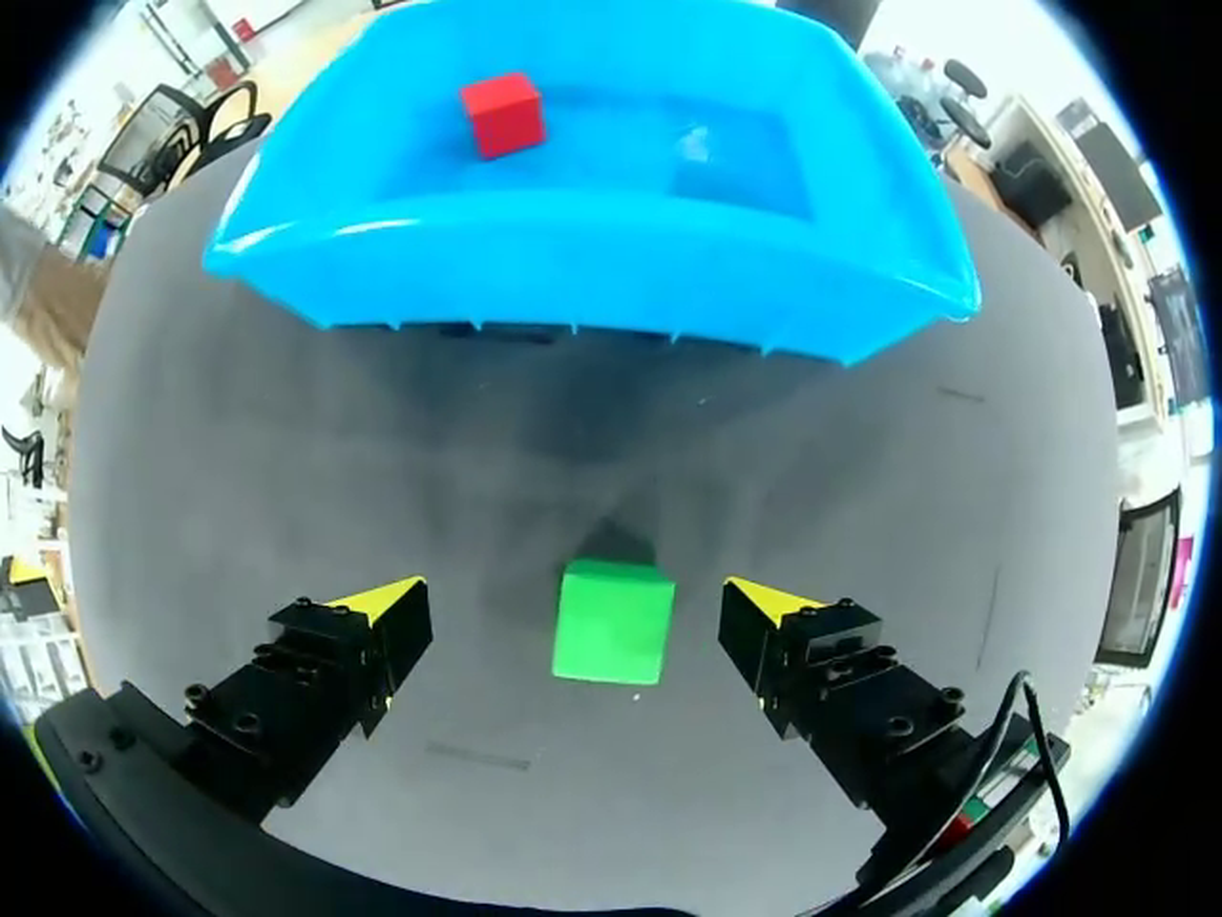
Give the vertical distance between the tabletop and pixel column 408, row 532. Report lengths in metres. 0.000
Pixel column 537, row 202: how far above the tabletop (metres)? 0.073
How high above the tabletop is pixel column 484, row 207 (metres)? 0.073
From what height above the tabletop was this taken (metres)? 0.134
